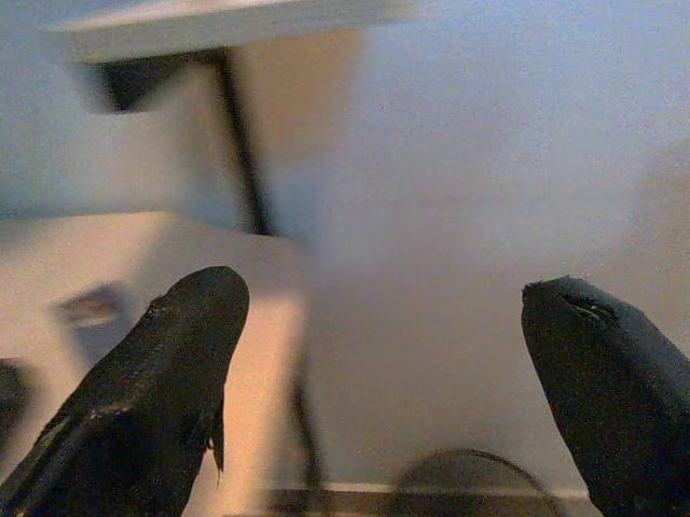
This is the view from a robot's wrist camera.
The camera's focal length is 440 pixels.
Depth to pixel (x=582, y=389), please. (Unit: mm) 77 millimetres
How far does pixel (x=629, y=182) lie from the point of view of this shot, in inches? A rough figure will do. 16 inches
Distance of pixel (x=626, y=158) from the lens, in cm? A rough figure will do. 39 centimetres
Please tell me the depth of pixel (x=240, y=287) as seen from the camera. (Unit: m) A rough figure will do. 0.10 metres
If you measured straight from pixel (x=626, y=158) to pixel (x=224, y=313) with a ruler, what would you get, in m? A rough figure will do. 0.42 metres
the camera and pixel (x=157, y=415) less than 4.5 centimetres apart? no
